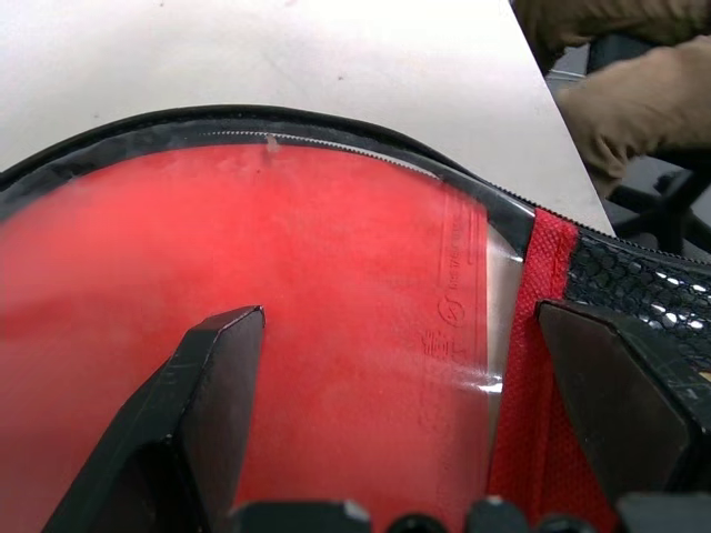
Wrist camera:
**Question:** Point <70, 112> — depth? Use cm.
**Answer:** 16.6 centimeters

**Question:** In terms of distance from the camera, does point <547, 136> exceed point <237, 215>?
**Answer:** yes

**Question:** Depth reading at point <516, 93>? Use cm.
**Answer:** 19.5 centimeters

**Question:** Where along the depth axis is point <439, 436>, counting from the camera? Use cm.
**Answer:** 9.8 centimeters

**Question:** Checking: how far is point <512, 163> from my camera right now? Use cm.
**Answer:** 16.7 centimeters

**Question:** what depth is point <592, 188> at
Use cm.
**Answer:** 16.3 centimeters

